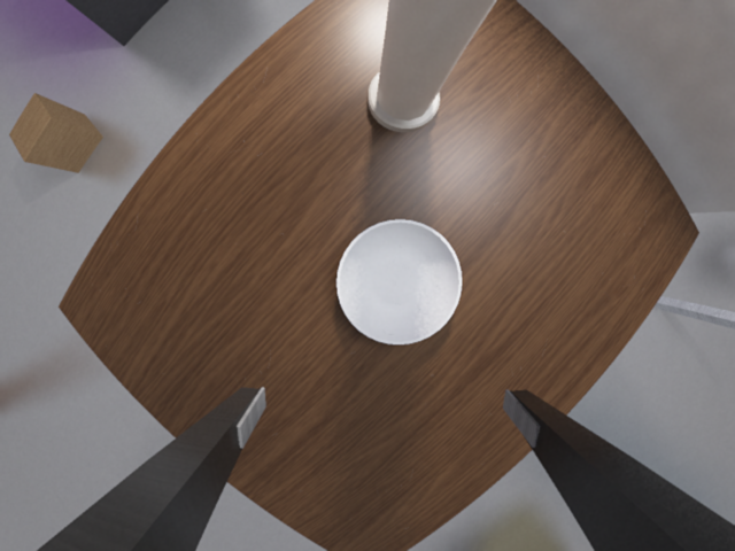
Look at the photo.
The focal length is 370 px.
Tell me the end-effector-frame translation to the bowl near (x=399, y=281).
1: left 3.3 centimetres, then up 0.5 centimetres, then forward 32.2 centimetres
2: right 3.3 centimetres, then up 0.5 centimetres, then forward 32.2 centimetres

2

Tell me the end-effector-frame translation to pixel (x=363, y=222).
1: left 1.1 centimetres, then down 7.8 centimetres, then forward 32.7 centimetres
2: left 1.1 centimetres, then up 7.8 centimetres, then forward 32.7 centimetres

2

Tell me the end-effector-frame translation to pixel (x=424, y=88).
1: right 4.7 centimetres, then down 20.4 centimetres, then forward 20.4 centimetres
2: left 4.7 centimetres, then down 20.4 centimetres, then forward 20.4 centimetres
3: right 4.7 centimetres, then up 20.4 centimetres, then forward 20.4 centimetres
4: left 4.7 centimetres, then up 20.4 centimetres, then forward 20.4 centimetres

3

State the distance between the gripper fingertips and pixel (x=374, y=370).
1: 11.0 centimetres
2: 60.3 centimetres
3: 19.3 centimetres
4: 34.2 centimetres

4

